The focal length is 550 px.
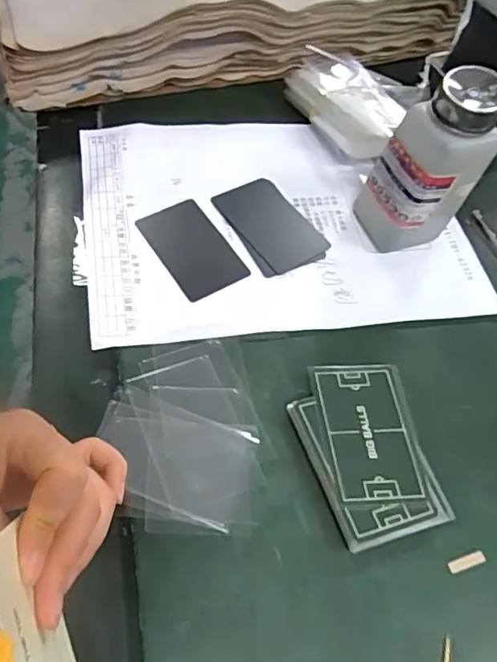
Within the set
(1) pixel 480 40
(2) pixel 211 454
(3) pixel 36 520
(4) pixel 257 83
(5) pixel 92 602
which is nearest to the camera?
(3) pixel 36 520

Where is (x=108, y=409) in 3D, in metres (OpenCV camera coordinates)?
(-0.089, 0.048, 0.331)

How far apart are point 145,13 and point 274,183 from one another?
170mm

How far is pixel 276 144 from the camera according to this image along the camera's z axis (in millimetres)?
474

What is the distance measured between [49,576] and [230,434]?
0.492 ft

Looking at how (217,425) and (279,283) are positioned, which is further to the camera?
(279,283)

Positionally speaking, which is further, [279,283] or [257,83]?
[257,83]

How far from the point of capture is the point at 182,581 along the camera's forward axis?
0.969 ft

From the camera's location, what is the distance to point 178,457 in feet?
1.072

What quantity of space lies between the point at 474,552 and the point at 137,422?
0.671 feet

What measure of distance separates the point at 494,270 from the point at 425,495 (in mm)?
195

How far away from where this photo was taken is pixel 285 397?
1.173 feet

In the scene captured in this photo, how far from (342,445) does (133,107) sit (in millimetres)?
342

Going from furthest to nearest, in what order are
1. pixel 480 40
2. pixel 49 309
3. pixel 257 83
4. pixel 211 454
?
1. pixel 257 83
2. pixel 480 40
3. pixel 49 309
4. pixel 211 454

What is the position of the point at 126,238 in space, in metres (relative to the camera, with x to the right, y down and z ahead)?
(-0.094, -0.069, 0.394)

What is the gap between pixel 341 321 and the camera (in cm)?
39.7

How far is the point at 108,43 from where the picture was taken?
0.414m

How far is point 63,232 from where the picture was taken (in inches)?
15.96

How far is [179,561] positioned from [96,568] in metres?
0.047

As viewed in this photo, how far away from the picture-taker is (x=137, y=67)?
0.446m

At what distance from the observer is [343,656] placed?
0.963 feet

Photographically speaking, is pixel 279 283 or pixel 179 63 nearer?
pixel 279 283

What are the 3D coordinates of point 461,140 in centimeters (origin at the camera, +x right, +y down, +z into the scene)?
(12.5, -11.7, 35.1)
